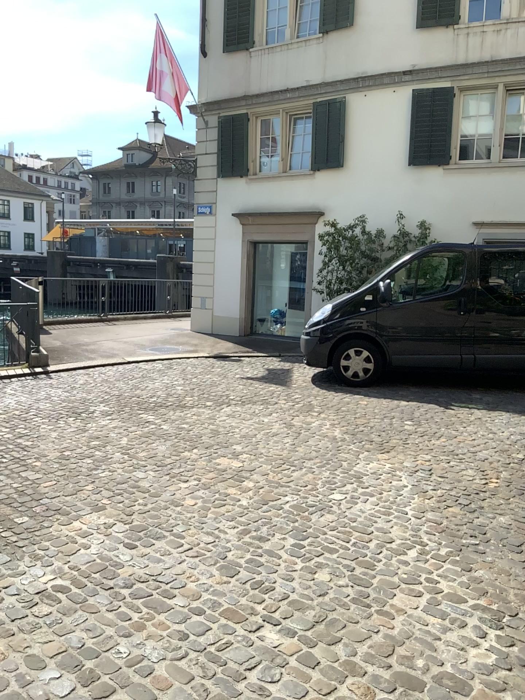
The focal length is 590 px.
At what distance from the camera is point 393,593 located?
2.72 m

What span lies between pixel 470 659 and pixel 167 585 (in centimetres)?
135

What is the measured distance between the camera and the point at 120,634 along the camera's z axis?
2.38 m

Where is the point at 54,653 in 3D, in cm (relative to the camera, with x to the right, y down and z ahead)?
(-81, 118, 226)

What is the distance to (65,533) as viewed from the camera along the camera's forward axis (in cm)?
327

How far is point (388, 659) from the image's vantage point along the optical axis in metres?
2.26

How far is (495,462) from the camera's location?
4.68 meters

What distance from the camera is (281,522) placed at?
11.4 feet

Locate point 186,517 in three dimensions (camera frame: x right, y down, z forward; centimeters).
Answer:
(-47, 102, 353)

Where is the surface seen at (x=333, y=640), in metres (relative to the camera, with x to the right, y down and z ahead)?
(0.28, 1.18, 2.37)

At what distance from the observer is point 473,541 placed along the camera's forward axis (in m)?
3.31

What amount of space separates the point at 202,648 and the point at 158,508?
1.40 meters

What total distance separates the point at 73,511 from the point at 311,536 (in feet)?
4.73

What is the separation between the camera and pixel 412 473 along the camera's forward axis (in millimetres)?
4367

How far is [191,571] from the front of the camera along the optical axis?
2.89 m
